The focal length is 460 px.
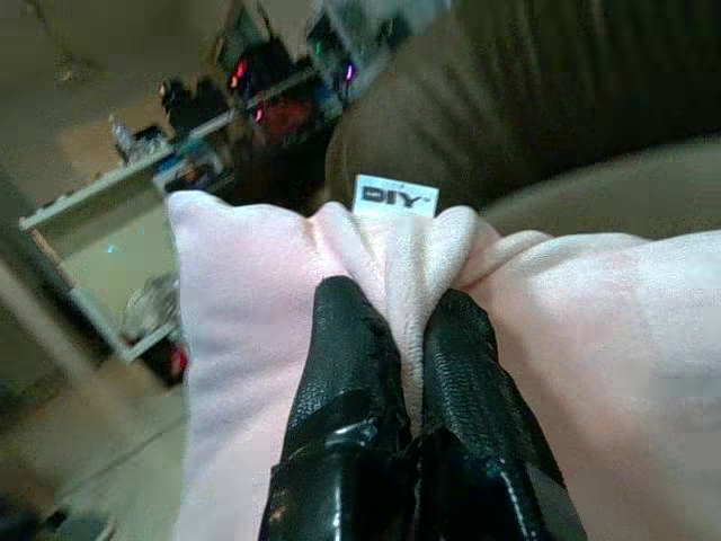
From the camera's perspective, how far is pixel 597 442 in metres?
0.094

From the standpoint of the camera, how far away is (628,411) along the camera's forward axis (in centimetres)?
9.4

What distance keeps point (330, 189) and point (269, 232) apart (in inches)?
27.24

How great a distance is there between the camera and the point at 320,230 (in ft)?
0.397

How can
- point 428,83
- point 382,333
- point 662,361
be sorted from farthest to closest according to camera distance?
point 428,83 → point 662,361 → point 382,333

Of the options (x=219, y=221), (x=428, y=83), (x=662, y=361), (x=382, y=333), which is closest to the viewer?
(x=382, y=333)

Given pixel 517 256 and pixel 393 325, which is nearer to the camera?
pixel 393 325

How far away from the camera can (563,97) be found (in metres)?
0.649

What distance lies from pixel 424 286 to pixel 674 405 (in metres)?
0.057

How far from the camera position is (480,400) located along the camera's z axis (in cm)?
6.3

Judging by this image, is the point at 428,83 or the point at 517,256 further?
the point at 428,83

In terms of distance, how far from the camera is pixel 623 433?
0.094 metres

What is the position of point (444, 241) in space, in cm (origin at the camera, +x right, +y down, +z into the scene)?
(1.9, -0.5, 10.1)

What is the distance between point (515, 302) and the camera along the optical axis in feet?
0.359

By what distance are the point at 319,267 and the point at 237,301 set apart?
0.025 metres

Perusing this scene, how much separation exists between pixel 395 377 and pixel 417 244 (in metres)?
0.039

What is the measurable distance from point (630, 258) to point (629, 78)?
1.949 ft

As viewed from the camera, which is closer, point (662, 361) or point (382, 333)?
point (382, 333)

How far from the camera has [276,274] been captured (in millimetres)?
115

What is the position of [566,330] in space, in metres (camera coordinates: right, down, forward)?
(0.047, 0.015, 0.105)

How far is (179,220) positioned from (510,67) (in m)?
0.690

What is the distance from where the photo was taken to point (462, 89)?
2.436ft

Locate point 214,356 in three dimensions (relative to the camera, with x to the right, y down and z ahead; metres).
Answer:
(-0.039, 0.024, 0.122)
